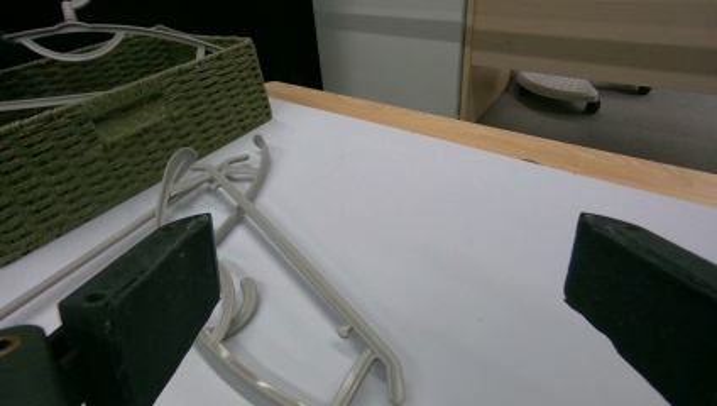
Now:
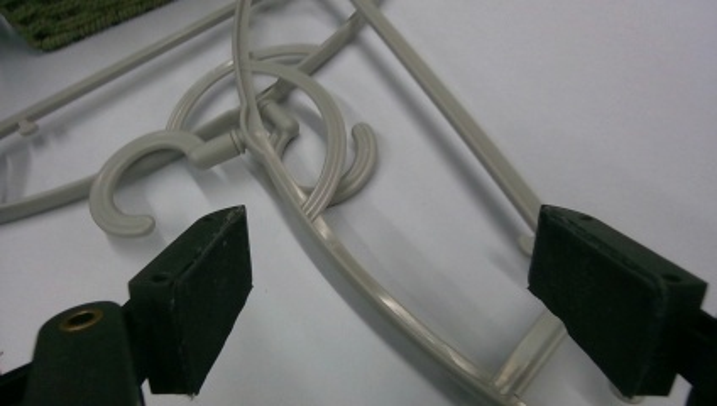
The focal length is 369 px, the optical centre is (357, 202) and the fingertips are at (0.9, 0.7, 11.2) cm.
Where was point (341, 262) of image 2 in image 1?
[234, 368]
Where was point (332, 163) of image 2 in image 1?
[226, 307]
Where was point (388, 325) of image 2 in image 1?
[260, 398]
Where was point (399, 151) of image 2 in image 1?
[273, 290]
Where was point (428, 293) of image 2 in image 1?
[291, 374]
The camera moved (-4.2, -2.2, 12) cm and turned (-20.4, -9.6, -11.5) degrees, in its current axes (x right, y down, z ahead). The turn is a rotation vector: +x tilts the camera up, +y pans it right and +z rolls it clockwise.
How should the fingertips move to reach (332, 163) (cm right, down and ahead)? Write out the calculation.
Same point in image 1: (226, 307)
Lens distortion: small
With the camera's turn undone = (226, 307) rotated by (20.4, 9.6, 11.5) degrees = (291, 152)
Shift in x = 291 - 332 = -41 px
Pixels from centre = 291 - 357 = -66 px
Depth = (focal length · move right - pixels from centre · move ahead) / shift = (369 · (-4.2) - (-66) · 12) / (-41) = (-1549.8 - (-792)) / (-41) = -757.8 / (-41) = 18.5 cm
Right of the camera = (x - centre x) · depth / focal length = (332 - 357) · 18.5 / 369 = -1.3 cm
Down from the camera = (y - centre y) · depth / focal length = (163 - 202) · 18.5 / 369 = -2.0 cm
Offset = (right, down, depth) - fingertips = (-1.3, -2.0, 18.5) - (0.9, 0.7, 11.2) = (-2.2, -2.7, 7.3) cm
Between the fingers? no
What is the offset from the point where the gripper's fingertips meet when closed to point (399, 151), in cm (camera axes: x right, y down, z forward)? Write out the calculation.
Same point in image 1: (273, 290)
Lens distortion: small
With the camera's turn undone = (273, 290) rotated by (20.4, 9.6, 11.5) degrees = (335, 145)
Shift in x = 335 - 399 = -64 px
Pixels from centre = 335 - 357 = -22 px
Depth = (focal length · move right - pixels from centre · move ahead) / shift = (369 · (-4.2) - (-22) · 12) / (-64) = (-1549.8 - (-264)) / (-64) = -1285.8 / (-64) = 20.1 cm
Right of the camera = (x - centre x) · depth / focal length = (399 - 357) · 20.1 / 369 = 2.3 cm
Down from the camera = (y - centre y) · depth / focal length = (151 - 202) · 20.1 / 369 = -2.8 cm
Offset = (right, down, depth) - fingertips = (2.3, -2.8, 20.1) - (0.9, 0.7, 11.2) = (1.4, -3.5, 8.9) cm
Between the fingers? no
